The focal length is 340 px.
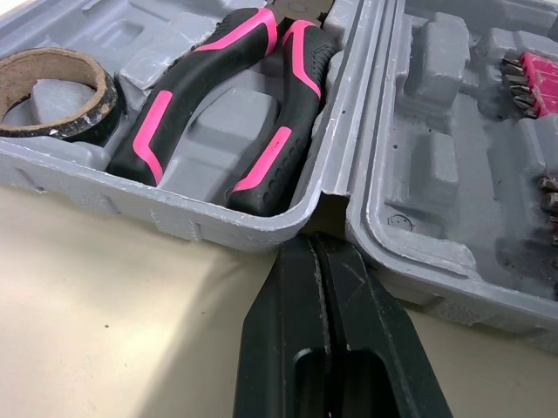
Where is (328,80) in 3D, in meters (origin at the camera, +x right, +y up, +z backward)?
(0.016, 0.047, -0.120)

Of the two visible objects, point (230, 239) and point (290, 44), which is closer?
point (230, 239)

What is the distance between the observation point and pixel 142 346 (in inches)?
3.38

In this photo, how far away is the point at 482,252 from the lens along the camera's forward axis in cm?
10.2

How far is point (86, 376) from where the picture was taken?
0.266 feet

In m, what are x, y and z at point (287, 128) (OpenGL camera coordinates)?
(0.001, 0.025, -0.100)

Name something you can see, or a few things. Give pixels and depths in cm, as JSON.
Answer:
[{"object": "pliers", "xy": [299, 104], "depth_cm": 10.8}, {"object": "tape roll", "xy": [55, 91], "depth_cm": 10.9}]

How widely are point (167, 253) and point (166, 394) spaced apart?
37mm

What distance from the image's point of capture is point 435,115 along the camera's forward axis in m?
0.14

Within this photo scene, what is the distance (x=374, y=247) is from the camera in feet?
0.25

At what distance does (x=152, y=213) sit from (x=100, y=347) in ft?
0.12

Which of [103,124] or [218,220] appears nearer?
[218,220]

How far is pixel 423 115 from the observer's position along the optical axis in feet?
0.45

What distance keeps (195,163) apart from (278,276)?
5.3 centimetres

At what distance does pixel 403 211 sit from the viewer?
0.11 meters

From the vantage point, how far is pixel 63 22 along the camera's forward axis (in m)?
0.13

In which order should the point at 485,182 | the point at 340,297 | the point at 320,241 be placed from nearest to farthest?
the point at 340,297
the point at 320,241
the point at 485,182

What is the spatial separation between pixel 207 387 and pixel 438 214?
3.24 inches
